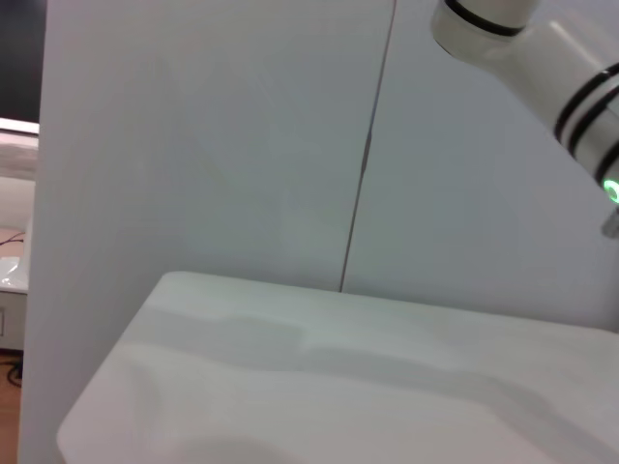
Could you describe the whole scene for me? A smooth white table with rounded corners stands in front of a pale grey-white wall with a thin seam running down it. Part of a white robot arm with black bands and a small glowing light reaches in from the upper right. At the left edge, past the wall, there is a glimpse of a dark area, some pale items and a brownish floor.
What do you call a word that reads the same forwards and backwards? A palindrome
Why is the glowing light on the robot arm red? It's actually green.
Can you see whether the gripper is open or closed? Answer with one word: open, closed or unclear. Unclear
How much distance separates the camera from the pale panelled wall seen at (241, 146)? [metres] Around 0.694 metres
